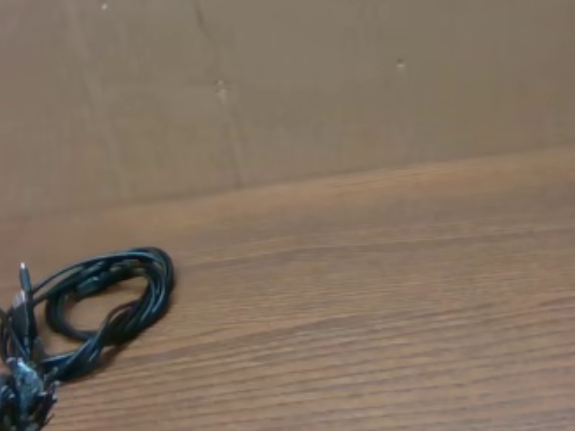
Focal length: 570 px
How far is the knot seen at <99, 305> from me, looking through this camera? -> Maybe 49.2 centimetres.
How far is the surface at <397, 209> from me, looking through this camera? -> Maybe 53.1 centimetres.
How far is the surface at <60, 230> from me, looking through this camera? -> Maybe 65.6 centimetres.
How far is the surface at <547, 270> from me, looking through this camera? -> Maybe 40.2 centimetres.
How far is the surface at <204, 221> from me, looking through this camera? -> Maybe 59.6 centimetres.
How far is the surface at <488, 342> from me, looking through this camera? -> Maybe 35.4 centimetres.
